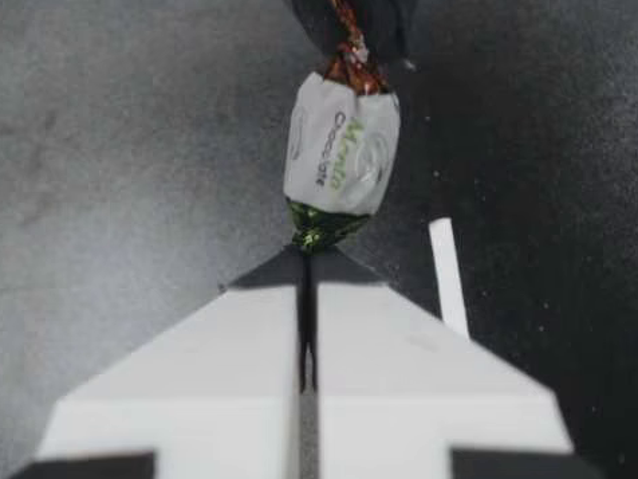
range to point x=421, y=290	35.7 cm
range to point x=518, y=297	34.8 cm
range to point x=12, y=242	40.4 cm
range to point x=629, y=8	36.9 cm
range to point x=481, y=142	36.8 cm
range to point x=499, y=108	37.0 cm
